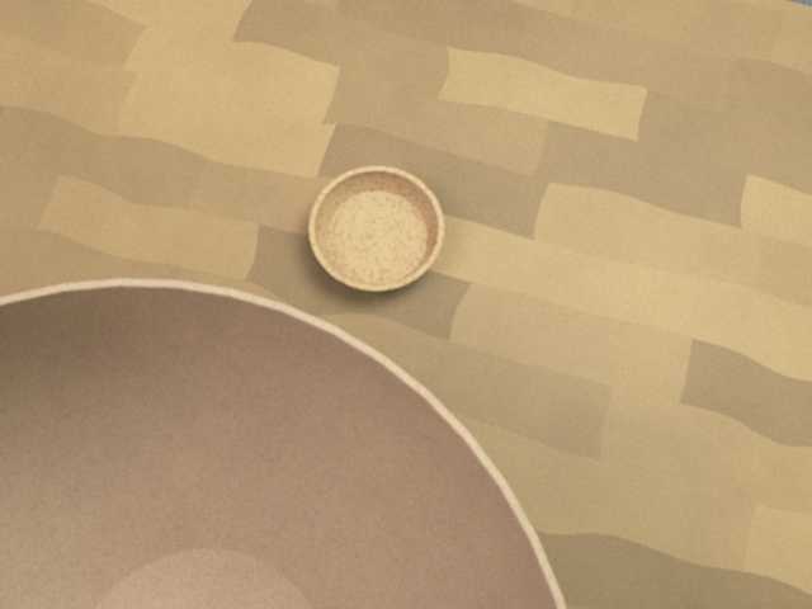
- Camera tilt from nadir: 18°
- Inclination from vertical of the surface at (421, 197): 22°
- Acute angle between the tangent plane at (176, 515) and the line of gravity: 54°
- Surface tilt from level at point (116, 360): 69°
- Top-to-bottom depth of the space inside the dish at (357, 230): 0.011 m
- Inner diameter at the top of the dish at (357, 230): 0.053 m
